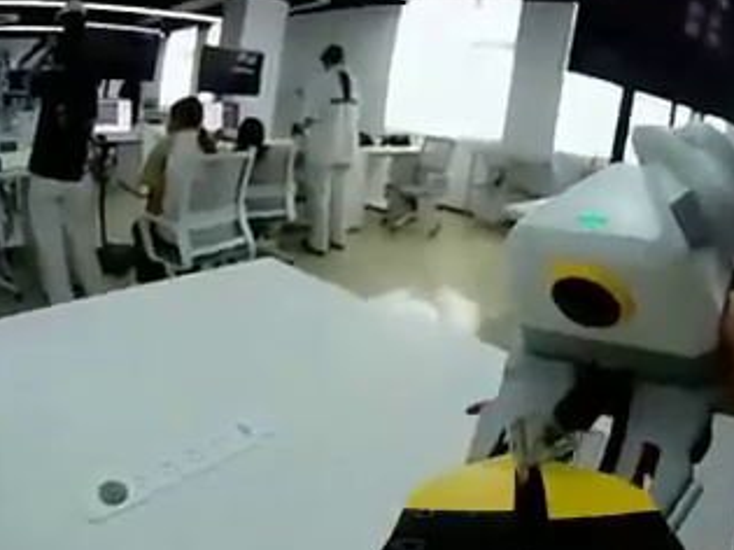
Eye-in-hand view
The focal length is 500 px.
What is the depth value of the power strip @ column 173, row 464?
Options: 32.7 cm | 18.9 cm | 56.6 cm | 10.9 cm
56.6 cm
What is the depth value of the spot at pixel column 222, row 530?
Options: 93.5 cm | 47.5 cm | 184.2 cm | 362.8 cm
47.5 cm
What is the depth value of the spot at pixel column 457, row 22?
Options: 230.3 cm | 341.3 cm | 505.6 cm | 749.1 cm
505.6 cm
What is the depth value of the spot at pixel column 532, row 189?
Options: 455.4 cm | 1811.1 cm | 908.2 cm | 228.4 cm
455.4 cm
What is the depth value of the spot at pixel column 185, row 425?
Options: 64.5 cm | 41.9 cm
64.5 cm
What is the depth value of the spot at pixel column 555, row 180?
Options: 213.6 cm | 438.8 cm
438.8 cm
